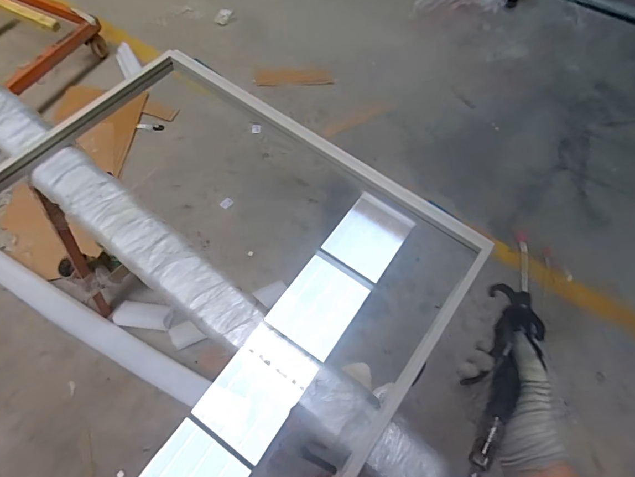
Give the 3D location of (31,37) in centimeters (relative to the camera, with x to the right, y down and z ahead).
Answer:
(-151.3, -106.5, 202.0)

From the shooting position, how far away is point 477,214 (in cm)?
179.0

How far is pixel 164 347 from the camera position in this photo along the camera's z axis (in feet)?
4.428

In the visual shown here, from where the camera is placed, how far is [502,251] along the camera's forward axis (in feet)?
5.565

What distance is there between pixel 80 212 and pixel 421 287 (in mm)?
1225

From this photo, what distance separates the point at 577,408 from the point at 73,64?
2669mm

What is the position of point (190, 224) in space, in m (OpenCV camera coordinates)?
(-0.539, -0.060, 1.621)

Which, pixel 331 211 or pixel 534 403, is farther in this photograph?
pixel 331 211

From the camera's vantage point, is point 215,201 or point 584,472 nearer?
point 584,472

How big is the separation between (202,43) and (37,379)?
1.831m

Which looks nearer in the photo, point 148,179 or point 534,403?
point 534,403

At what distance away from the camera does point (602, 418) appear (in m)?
1.321

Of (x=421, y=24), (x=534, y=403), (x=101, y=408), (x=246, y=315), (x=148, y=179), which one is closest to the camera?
(x=534, y=403)

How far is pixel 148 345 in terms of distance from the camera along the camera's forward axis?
134.7 cm

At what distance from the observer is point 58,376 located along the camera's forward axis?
1.286m

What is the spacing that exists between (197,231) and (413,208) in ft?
3.833

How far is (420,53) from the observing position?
202.4 cm

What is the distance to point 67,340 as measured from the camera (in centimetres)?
132.4

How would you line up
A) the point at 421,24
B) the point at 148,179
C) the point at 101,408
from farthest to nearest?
the point at 421,24
the point at 148,179
the point at 101,408

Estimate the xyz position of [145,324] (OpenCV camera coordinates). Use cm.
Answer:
(-61.5, 30.8, 136.8)

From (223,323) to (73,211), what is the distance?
31.8 cm

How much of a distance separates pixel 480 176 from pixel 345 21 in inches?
42.92

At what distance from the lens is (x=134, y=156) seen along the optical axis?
68.54 inches
